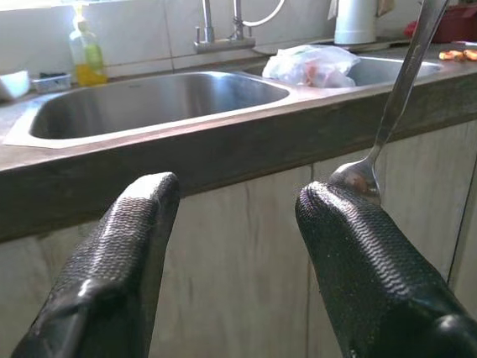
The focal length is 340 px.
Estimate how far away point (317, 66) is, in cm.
66.7
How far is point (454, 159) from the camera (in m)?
0.646
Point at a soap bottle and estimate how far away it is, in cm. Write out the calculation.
Pixel: (86, 51)
Endpoints: (71, 48), (98, 42)
Apparent span = sqrt((98 - 71)**2 + (48 - 42)**2) = 28 px
Physical span ~ 6.5 cm
Distance from the camera = focal length * physical span / apparent span = 340 * 6.5 / 28 = 78.9 cm
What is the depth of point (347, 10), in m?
0.950
